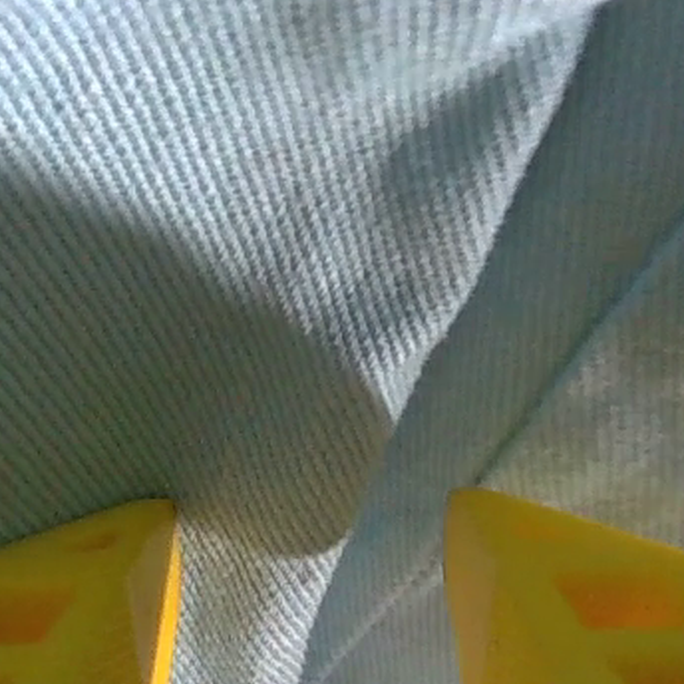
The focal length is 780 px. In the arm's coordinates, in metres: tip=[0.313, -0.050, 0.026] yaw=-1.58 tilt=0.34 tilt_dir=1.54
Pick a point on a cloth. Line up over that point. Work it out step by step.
Cloth: at (223, 136)
Going straight down, the gripper lands at: (315, 523)
Offset right in the image ≈ -0.006 m
Offset up in the image ≈ 0.051 m
Image right, in the arm's axes = (cos(yaw), sin(yaw)) = (cos(-1.58), sin(-1.58)) = (-0.009, -1.000)
Image up, in the arm's axes = (-sin(yaw), cos(yaw)) = (1.000, -0.009)
Move = offset right × image right + offset up × image up = -0.006 × (-0.009, -1.000) + 0.051 × (1.000, -0.009) = (0.051, 0.006) m
New position = tip + move = (0.313, -0.050) + (0.051, 0.006) = (0.364, -0.044) m
Length of the move = √(0.051² + 0.006²) = 0.051 m
Lined up already (within 0.02 m)? 0.051 ≥ 0.02, so no
